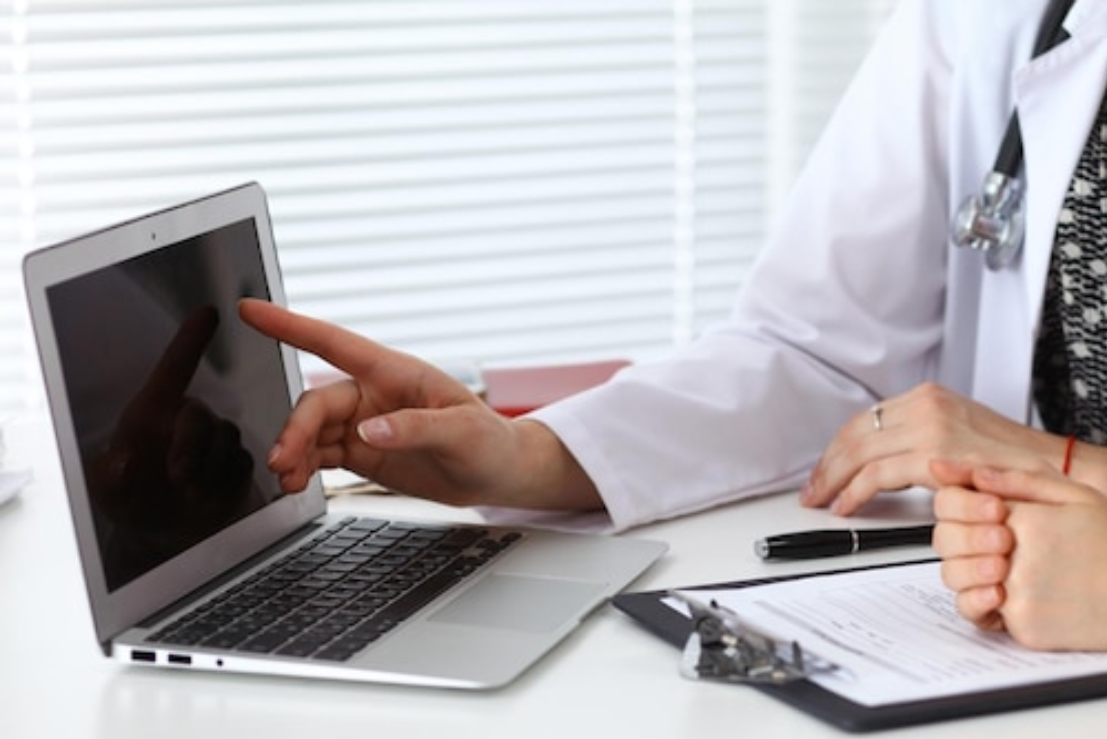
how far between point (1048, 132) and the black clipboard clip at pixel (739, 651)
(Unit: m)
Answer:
Approx. 0.53 m.
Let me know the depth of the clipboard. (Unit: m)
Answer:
Approx. 1.34 m.
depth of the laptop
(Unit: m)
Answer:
Approx. 1.51 m.
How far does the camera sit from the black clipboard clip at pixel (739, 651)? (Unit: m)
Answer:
Approx. 1.40 m.
